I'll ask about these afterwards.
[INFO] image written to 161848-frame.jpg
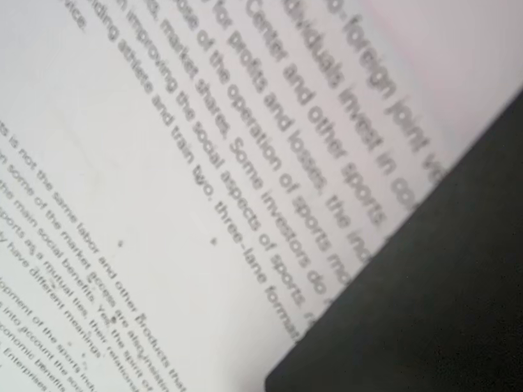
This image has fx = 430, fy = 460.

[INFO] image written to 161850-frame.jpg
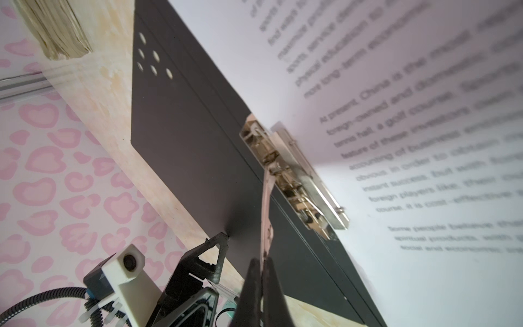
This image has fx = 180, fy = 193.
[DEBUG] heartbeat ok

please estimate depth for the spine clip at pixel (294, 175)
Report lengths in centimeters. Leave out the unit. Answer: 11.1
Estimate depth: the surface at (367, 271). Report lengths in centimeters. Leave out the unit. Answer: 12.5
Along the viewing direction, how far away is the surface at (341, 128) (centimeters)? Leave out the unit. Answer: 8.2
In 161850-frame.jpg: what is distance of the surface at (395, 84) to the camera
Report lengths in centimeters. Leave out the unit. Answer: 6.3
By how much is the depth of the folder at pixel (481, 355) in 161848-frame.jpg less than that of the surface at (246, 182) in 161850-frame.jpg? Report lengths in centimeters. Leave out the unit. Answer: 9.7
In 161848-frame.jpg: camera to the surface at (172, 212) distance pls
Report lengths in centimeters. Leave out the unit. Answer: 8.8
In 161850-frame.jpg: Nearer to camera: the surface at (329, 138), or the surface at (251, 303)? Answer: surface at (251, 303)
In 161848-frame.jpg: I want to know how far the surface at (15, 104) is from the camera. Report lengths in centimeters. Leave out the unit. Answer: 9.7
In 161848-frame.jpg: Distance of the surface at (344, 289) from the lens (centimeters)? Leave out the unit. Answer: 7.1
